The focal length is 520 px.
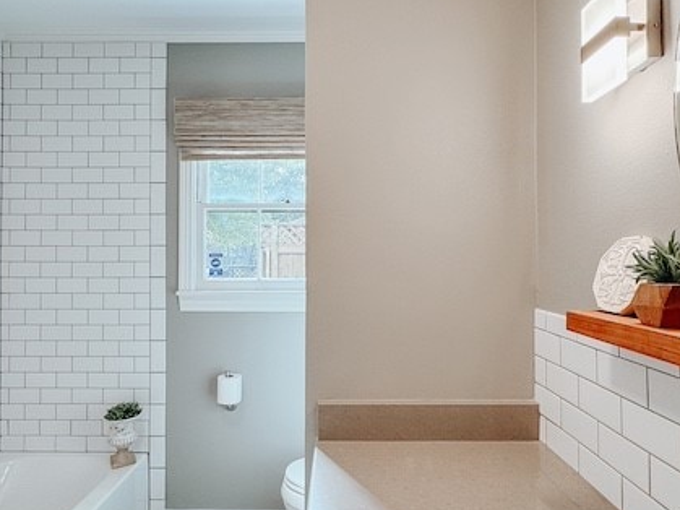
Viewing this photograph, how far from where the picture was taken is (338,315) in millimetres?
1412

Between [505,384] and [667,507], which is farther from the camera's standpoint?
[505,384]

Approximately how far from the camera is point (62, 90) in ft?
9.65

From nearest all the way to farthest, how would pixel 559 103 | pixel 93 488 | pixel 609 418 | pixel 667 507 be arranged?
1. pixel 667 507
2. pixel 609 418
3. pixel 559 103
4. pixel 93 488

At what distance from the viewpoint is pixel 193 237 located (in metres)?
2.90

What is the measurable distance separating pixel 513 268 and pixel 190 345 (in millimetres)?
2005

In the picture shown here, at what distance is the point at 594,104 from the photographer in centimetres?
110

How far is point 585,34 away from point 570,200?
0.35 meters

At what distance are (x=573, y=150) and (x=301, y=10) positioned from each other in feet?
6.55

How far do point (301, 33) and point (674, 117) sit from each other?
244 cm

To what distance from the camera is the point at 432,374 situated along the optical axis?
1388 mm

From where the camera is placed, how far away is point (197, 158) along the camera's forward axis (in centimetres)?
288

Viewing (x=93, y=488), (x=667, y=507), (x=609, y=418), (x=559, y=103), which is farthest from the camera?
(x=93, y=488)

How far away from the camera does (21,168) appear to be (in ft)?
9.61

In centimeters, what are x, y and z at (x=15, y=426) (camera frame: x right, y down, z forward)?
(-179, 95, 284)

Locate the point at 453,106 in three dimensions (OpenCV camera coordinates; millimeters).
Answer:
(310, -399, 1431)

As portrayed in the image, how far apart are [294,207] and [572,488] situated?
85.6 inches

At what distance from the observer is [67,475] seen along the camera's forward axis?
272cm

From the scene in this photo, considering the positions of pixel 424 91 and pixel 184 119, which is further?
pixel 184 119

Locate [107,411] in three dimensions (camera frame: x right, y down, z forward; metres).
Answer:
(-1.24, 0.84, 2.75)

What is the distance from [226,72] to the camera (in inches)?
117

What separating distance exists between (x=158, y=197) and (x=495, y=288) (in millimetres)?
2095
